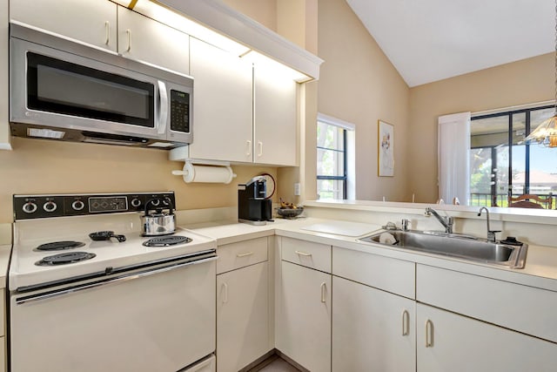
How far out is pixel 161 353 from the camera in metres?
1.23

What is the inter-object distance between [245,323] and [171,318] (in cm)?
50

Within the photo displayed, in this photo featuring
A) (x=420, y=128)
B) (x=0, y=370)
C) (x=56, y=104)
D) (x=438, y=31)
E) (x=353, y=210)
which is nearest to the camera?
(x=0, y=370)

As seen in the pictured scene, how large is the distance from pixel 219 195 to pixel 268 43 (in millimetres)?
1152

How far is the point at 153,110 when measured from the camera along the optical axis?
1436 mm

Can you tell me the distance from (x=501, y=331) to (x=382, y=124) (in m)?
3.99

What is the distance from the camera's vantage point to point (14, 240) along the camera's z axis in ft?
4.11

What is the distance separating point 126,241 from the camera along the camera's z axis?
53.9 inches

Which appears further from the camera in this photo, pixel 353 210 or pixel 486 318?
pixel 353 210

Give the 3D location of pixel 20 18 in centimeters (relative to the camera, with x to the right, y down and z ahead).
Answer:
(-106, -69, 110)

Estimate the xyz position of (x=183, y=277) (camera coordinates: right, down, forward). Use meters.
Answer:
(-0.46, 0.45, 1.30)

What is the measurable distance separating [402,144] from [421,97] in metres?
0.99

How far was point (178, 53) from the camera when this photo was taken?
156cm

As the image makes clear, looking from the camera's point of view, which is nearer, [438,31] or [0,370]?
[0,370]

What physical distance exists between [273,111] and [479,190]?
442 cm

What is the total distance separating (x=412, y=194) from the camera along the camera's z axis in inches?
209

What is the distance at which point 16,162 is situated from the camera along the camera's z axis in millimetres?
1293

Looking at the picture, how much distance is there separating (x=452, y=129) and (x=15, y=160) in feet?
18.6

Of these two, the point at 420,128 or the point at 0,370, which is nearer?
the point at 0,370

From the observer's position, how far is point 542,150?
163 inches

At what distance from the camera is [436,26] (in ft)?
12.7

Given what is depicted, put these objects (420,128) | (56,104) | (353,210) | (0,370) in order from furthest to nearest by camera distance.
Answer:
(420,128)
(353,210)
(56,104)
(0,370)

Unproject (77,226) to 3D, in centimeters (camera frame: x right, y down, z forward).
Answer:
(-108, 21, 144)
